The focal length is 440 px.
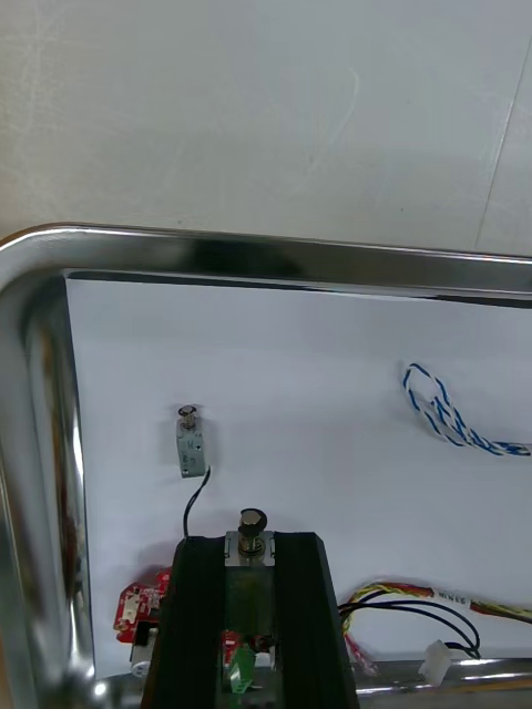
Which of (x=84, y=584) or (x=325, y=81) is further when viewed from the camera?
(x=84, y=584)

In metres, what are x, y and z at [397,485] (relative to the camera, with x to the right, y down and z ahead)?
(0.064, 0.064, 0.194)

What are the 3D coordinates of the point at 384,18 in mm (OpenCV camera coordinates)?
(40, -100, 132)

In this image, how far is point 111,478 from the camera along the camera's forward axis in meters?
0.178

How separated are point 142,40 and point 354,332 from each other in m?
0.117

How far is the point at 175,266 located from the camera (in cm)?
12.4

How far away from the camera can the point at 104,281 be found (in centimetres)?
14.4

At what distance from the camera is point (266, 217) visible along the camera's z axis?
0.150 meters

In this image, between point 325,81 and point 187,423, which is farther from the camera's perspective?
point 187,423

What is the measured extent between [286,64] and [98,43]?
0.057 metres

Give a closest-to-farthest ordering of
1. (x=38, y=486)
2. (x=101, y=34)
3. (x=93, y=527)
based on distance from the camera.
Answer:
(x=101, y=34) → (x=38, y=486) → (x=93, y=527)

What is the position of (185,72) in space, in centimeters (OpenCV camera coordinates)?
(-2.1, -8.3, 13.2)

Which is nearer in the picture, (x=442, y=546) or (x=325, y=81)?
(x=325, y=81)

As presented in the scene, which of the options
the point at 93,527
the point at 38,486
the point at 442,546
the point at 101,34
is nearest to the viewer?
the point at 101,34

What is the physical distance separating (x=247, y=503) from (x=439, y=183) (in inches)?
5.85

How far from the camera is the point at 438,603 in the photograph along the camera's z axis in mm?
226

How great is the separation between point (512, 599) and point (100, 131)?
29.3cm

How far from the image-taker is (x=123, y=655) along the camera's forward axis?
0.715 ft

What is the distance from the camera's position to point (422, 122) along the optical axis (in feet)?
0.473

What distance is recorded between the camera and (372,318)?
16.3 cm

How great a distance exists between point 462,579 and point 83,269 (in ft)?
0.765

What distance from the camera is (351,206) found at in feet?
0.497

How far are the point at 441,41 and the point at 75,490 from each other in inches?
8.15
